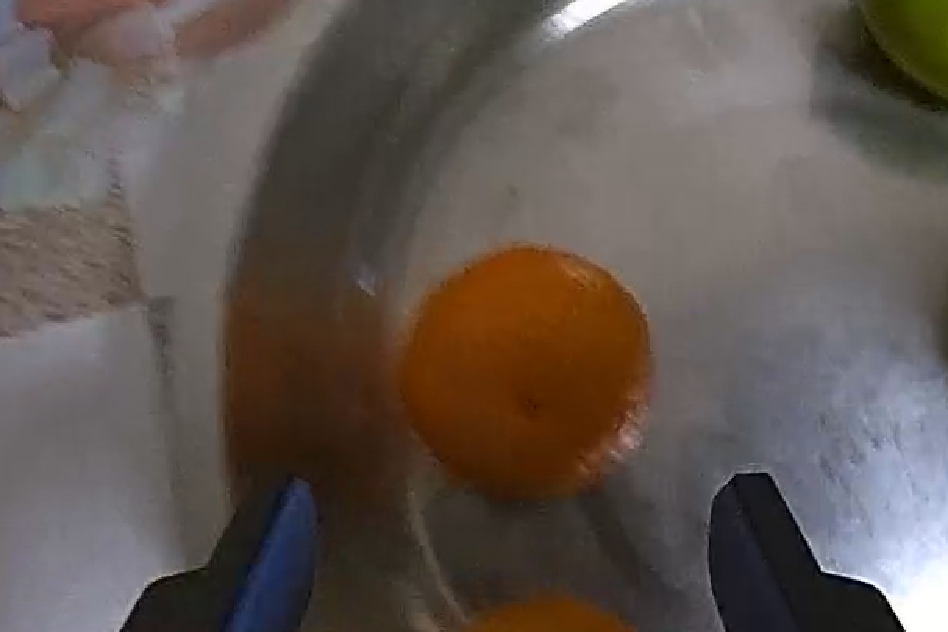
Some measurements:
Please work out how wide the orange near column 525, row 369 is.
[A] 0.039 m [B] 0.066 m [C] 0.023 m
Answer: A
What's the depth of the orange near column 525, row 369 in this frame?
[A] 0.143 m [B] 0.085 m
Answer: A
